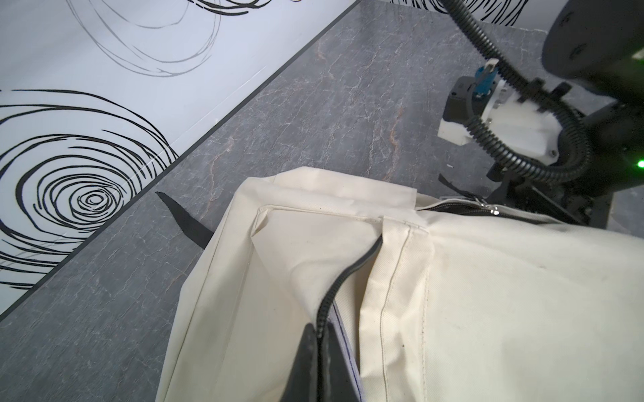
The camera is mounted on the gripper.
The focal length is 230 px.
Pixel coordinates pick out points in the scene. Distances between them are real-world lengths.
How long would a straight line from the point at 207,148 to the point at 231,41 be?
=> 19.7 cm.
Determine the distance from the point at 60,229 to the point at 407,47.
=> 70.0 cm.
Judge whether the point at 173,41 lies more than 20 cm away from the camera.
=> Yep.
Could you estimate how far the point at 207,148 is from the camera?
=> 41.9 cm.
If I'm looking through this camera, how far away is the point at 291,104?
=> 43.9 cm.
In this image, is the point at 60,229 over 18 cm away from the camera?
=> Yep.
